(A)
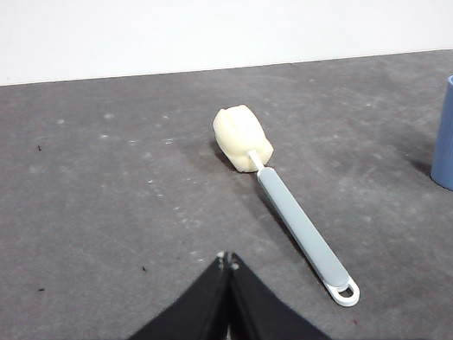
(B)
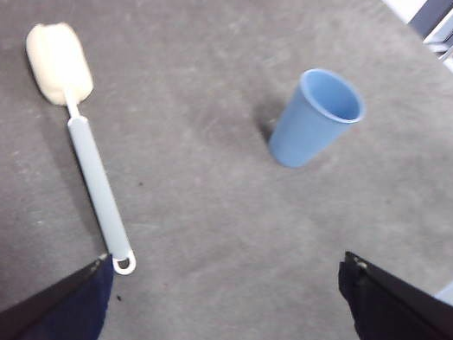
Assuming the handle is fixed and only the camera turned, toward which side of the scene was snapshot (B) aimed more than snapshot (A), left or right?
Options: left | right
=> right
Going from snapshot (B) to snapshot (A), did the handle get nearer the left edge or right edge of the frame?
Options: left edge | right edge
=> right edge
